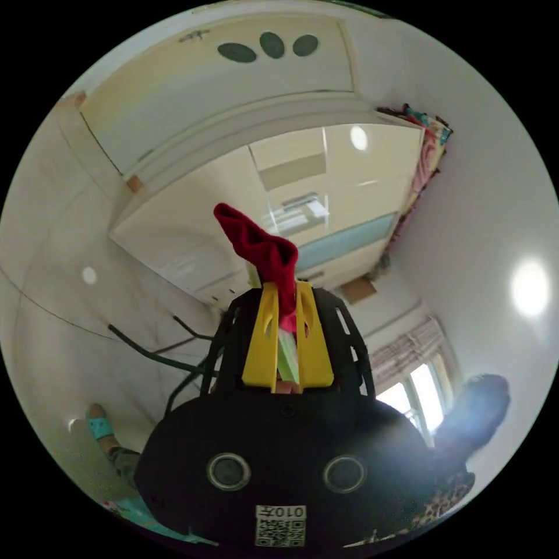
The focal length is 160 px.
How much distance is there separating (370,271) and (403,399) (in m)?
2.723

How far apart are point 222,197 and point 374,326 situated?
305.2 centimetres

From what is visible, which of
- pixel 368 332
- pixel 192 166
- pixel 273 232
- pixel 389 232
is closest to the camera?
pixel 192 166

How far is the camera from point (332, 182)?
1.014m

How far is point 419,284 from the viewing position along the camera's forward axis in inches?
99.05

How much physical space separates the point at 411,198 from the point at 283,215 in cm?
170.3

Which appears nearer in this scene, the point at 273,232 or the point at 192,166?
the point at 192,166

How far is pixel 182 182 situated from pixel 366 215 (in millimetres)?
1624

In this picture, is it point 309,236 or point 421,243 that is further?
point 421,243

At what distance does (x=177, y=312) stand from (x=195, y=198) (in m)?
1.119

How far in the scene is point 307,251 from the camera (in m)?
1.668

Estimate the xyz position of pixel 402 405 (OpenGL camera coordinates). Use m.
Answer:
(2.408, -2.390, -2.177)

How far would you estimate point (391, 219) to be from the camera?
169.4cm

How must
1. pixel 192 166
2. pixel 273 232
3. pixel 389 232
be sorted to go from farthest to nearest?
pixel 389 232 → pixel 273 232 → pixel 192 166

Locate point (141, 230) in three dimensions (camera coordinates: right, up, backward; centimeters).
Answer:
(-94.3, 37.0, -81.4)

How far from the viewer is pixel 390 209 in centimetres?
150.7

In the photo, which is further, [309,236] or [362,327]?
[362,327]

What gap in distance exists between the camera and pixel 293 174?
0.884m

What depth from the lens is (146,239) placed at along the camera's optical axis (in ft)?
2.891

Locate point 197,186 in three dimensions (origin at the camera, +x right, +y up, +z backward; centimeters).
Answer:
(-47.4, 55.6, -74.9)

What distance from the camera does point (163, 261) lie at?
3.592 feet

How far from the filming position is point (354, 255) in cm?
212.4

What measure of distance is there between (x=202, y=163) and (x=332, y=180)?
0.854m
